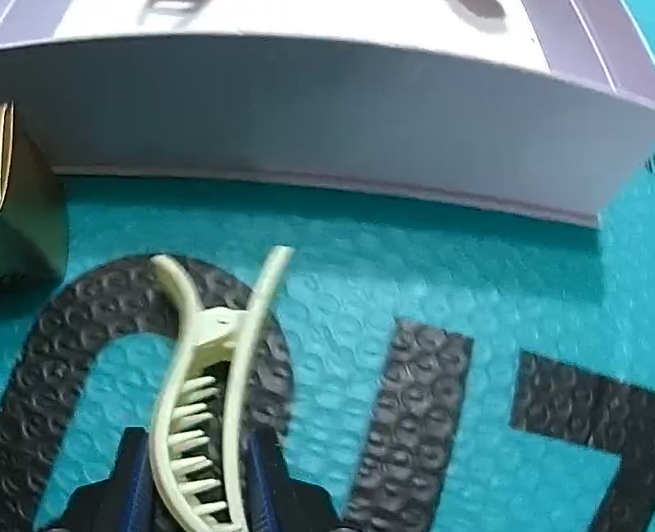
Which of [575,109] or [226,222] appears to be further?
[226,222]

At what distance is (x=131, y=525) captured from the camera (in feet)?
0.25

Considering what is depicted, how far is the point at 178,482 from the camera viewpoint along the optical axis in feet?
0.36

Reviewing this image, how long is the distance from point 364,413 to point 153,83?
102 millimetres

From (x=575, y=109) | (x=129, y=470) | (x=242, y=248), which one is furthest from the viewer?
(x=242, y=248)

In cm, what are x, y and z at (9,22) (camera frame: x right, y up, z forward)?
(-11.2, 9.7, 14.9)

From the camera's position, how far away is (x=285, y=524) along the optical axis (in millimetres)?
81

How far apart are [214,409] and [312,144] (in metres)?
0.08

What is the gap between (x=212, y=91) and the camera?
12.4 centimetres

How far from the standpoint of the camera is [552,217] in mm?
161

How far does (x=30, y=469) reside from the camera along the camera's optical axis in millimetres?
114

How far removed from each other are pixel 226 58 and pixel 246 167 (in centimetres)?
4.3

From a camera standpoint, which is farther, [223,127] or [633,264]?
[633,264]

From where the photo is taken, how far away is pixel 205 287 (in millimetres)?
142

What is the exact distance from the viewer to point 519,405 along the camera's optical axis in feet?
0.44

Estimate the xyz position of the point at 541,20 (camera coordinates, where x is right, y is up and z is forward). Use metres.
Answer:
(0.102, 0.109, 0.196)

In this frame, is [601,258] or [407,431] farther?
[601,258]

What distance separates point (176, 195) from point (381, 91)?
7.2cm

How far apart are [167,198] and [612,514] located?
0.560 feet

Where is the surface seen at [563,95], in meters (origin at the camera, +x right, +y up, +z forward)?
(0.063, 0.044, 0.117)

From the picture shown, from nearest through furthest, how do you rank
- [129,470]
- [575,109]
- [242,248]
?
[129,470] → [575,109] → [242,248]

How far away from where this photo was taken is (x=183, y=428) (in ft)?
0.39

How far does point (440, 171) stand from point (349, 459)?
3.35 inches
